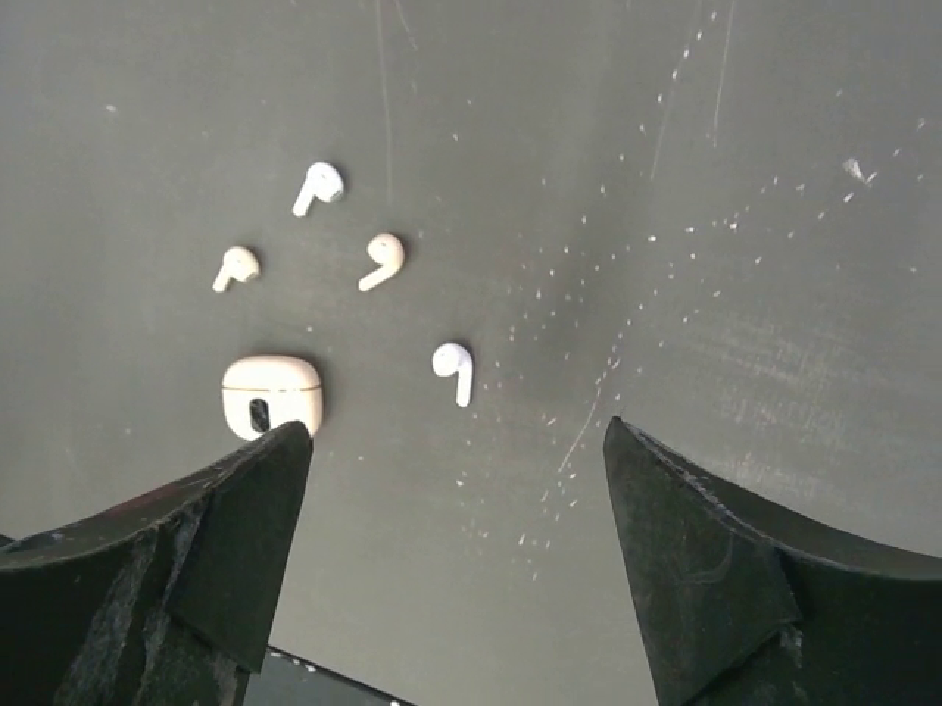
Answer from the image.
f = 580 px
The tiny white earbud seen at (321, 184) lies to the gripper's left.
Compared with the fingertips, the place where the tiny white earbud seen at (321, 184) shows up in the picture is higher.
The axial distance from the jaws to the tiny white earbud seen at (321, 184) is 6 in.
